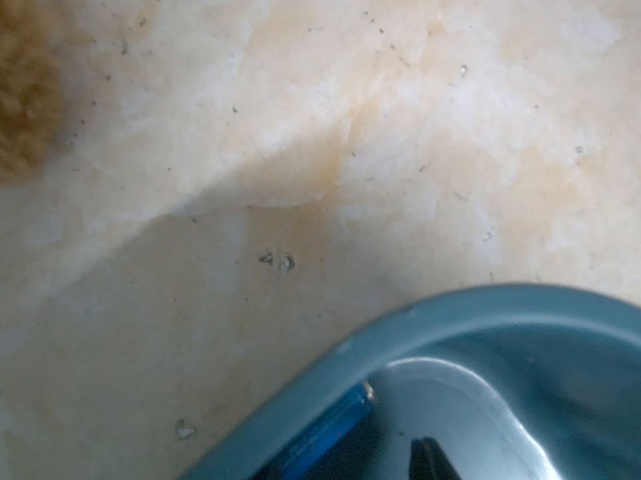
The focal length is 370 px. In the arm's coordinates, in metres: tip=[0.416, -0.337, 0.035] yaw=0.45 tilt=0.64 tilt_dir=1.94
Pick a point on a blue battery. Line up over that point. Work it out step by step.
Blue battery: at (326, 436)
Going straight down, the gripper lands at: (353, 440)
Offset right in the image: about -0.008 m
Offset up in the image: about 0.002 m
Image right, in the arm's axes = (cos(yaw), sin(yaw)) = (cos(0.45), sin(0.45)) = (0.900, 0.435)
Image up, in the arm's axes = (-sin(yaw), cos(yaw)) = (-0.435, 0.900)
Move = offset right * image right + offset up * image up = -0.008 * (0.900, 0.435) + 0.002 * (-0.435, 0.900) = (-0.008, -0.002) m
Target = tip + move = (0.416, -0.337) + (-0.008, -0.002) = (0.408, -0.339) m
Distance to move = sqrt((-0.008)^2 + (-0.002)^2) = 0.008 m
Lined up already (within 0.02 m)? 0.008 < 0.02, so yes
